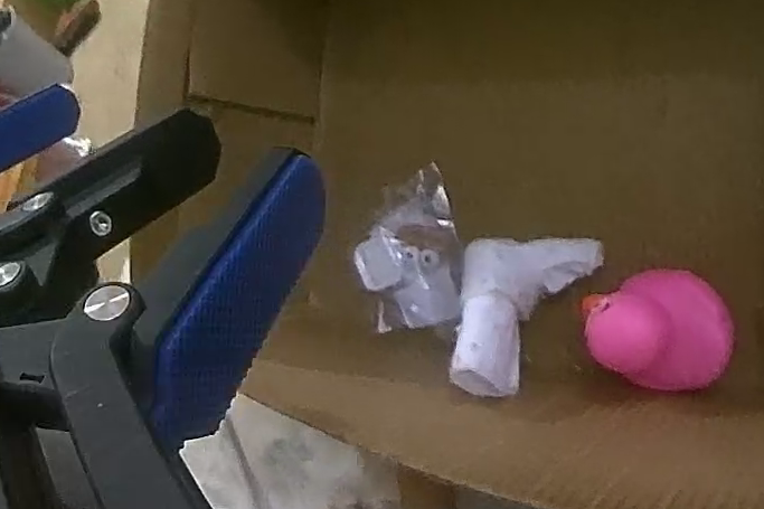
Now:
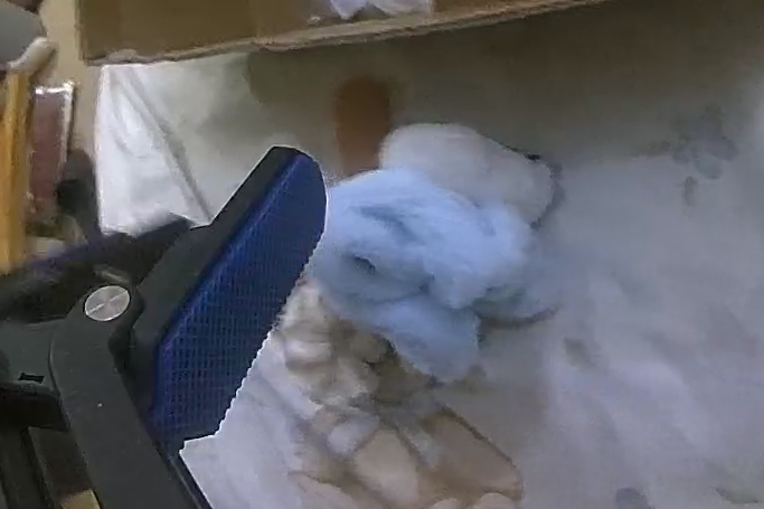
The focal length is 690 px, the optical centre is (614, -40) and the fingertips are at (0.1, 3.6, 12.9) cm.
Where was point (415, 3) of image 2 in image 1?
[500, 389]
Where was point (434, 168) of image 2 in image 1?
out of view
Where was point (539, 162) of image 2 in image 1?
out of view
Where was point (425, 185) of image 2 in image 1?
out of view
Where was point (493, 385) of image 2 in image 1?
out of view
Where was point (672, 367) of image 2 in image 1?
out of view
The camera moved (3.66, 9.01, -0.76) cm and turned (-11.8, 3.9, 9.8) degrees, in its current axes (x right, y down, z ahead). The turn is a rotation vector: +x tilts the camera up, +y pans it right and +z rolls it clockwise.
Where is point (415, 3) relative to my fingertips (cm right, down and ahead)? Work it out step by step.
Same point in image 1: (500, 389)
Lens distortion: too large to triangulate
Depth by eye ≈ 22.1 cm
Right of the camera ≈ -6.6 cm
Down from the camera ≈ 1.4 cm
From the fingertips = (right, down, depth) − fingertips = (-6.6, 1.4, 22.1) − (0.1, 3.6, 12.9) = (-6.7, -2.2, 9.2) cm
Between the fingers? no
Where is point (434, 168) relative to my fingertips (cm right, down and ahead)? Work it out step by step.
Same point in image 1: out of view, so can't triangulate
Depth by eye ≈ 17.5 cm
Right of the camera ≈ -4.8 cm
Down from the camera ≈ 5.6 cm
From the fingertips = (right, down, depth) − fingertips = (-4.8, 5.6, 17.5) − (0.1, 3.6, 12.9) = (-4.9, 2.0, 4.6) cm
Between the fingers? no
